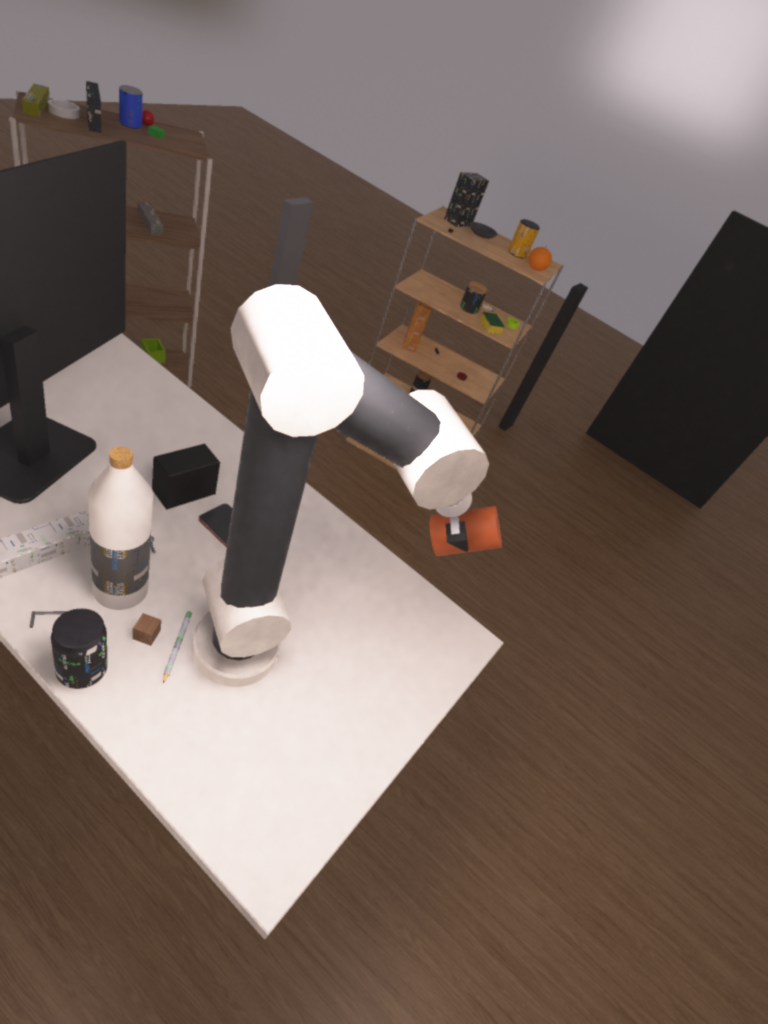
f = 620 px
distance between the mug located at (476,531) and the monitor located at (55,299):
83.3 cm.
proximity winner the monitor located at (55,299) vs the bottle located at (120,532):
The bottle.
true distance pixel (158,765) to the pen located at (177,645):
19.2 cm.
